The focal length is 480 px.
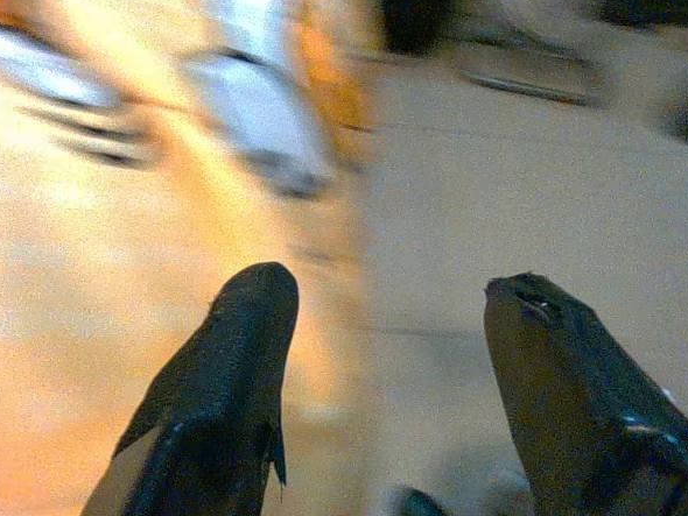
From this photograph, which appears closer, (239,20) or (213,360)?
(213,360)

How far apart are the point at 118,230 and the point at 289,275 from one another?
0.361ft

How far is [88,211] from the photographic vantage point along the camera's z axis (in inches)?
7.18

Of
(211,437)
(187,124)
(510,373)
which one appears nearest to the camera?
(211,437)

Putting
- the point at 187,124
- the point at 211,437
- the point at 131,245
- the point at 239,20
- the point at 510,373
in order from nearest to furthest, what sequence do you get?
1. the point at 211,437
2. the point at 510,373
3. the point at 131,245
4. the point at 187,124
5. the point at 239,20

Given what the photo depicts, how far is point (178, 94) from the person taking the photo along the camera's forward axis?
0.228m

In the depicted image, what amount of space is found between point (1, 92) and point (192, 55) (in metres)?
0.088

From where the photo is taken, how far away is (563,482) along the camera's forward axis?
0.069 m

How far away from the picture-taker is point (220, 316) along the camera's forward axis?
0.078 metres

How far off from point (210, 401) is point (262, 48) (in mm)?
288

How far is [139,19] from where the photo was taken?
0.798 ft

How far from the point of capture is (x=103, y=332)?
6.24 inches

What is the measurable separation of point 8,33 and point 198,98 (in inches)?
3.59

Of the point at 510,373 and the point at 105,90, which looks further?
the point at 105,90

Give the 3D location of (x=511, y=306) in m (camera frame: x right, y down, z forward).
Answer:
(0.032, 0.009, 0.089)

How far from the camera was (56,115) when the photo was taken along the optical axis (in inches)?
7.88

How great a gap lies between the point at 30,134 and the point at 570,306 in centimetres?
21.1

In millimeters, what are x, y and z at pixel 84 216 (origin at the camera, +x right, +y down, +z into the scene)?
(-99, -16, 181)

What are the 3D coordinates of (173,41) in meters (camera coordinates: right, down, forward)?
(-0.089, -0.112, 0.246)

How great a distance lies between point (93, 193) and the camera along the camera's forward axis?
18.8 cm

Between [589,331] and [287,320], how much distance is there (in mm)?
54

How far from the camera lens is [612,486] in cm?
6.0

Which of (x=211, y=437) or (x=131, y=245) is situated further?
(x=131, y=245)
